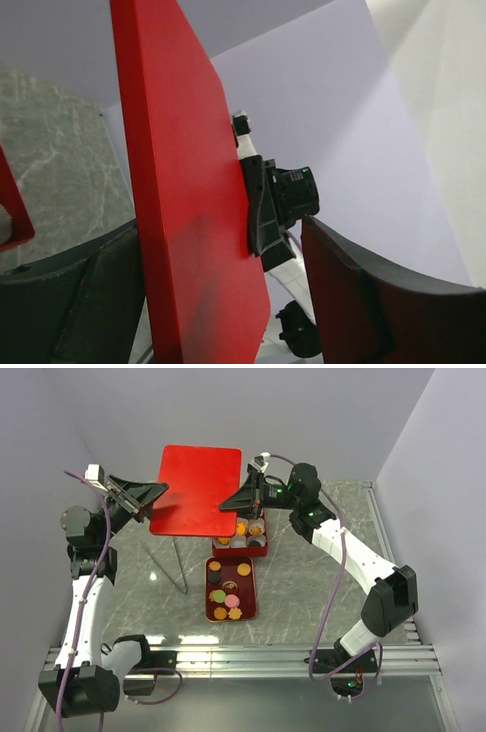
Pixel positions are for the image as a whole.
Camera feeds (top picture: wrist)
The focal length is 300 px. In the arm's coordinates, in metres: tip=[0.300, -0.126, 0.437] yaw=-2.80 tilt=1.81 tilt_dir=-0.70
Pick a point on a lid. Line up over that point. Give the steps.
Lid: pixel (190, 227)
Where the gripper would land: (196, 234)
Offset right in the image ≈ -0.005 m
Offset up in the image ≈ -0.003 m
Image right, in the arm's axes = (cos(yaw), sin(yaw)) = (cos(-2.80), sin(-2.80)) = (-0.942, -0.335)
Image up, in the arm's axes = (-sin(yaw), cos(yaw)) = (0.335, -0.942)
Move = offset right × image right + offset up × image up = -0.005 × (-0.942, -0.335) + (-0.003) × (0.335, -0.942) = (0.004, 0.005) m
Goal = tip + move = (0.300, -0.126) + (0.004, 0.005) = (0.304, -0.121) m
Length of the move = √(0.004² + 0.005²) = 0.006 m
Already lined up (within 0.02 m)? 0.006 < 0.02, so yes
